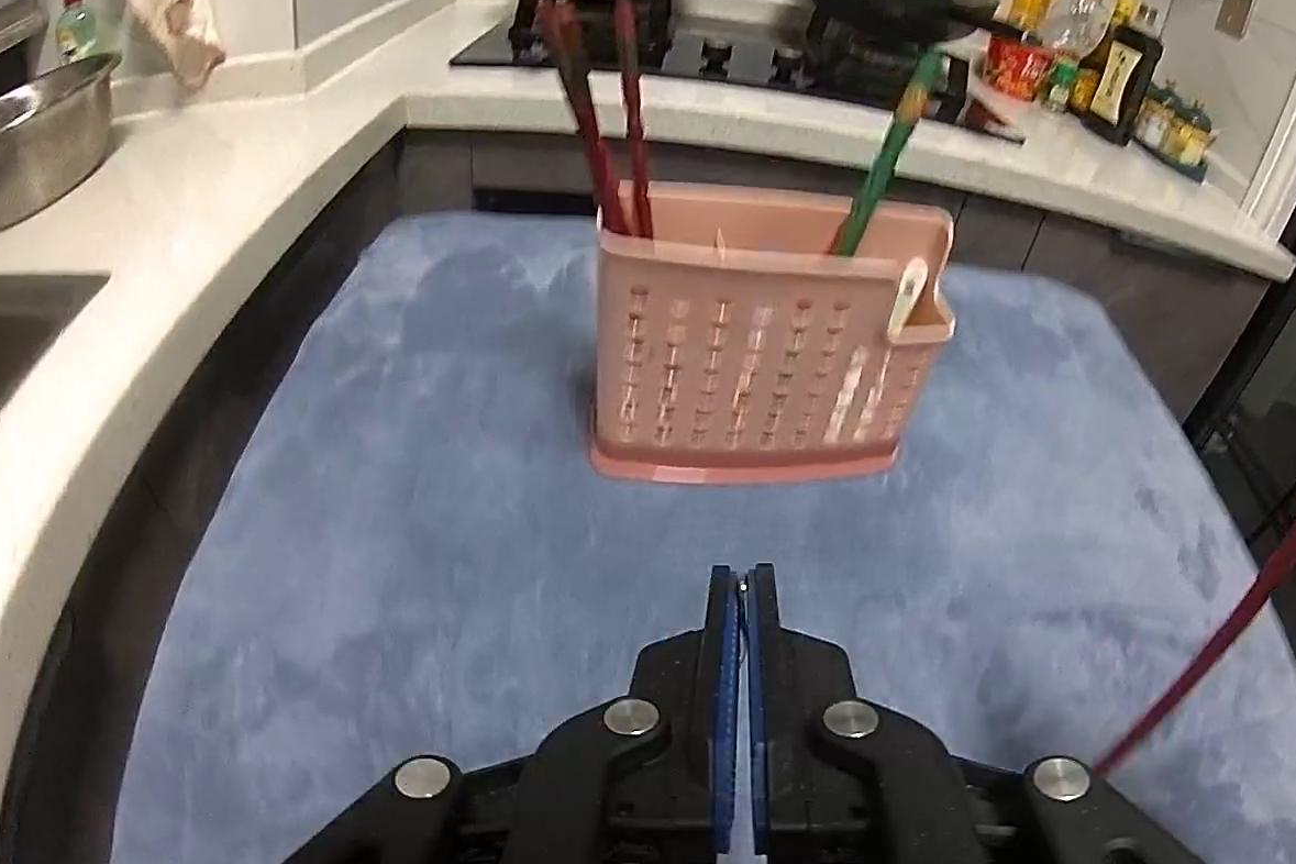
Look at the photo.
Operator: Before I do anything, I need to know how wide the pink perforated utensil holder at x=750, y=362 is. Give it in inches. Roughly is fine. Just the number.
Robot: 7
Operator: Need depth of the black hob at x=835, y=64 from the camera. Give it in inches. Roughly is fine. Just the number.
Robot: 35
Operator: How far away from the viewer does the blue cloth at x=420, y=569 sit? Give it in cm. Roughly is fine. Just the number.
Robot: 31
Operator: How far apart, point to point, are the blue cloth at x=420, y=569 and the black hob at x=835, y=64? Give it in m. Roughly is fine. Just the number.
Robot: 0.87
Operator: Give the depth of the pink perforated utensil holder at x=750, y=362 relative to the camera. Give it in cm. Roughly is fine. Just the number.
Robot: 33
